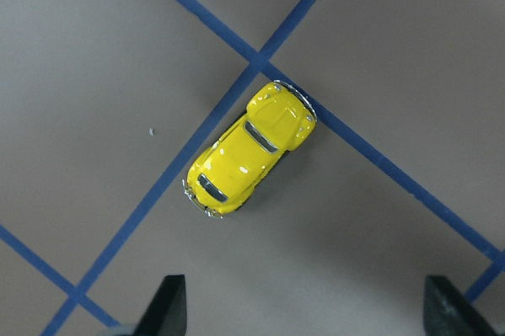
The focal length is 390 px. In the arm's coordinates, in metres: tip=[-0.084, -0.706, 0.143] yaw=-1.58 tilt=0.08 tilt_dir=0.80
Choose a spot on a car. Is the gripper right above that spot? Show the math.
Car: at (278, 121)
Spot straight below the gripper: (300, 207)
Error right in the picture ≈ -0.015 m
Error up in the picture ≈ 0.067 m
Picture right, in the arm's axes = (cos(yaw), sin(yaw)) = (cos(-1.58), sin(-1.58)) = (-0.009, -1.000)
Picture up, in the arm's axes = (-sin(yaw), cos(yaw)) = (1.000, -0.009)
Move = error right * picture right + error up * picture up = -0.015 * (-0.009, -1.000) + 0.067 * (1.000, -0.009) = (0.067, 0.014) m
New position = tip + move = (-0.084, -0.706) + (0.067, 0.014) = (-0.017, -0.692) m
Length of the move = sqrt(0.067^2 + 0.014^2) = 0.068 m
Lined up (within 0.02 m)? 0.068 >= 0.02, so no
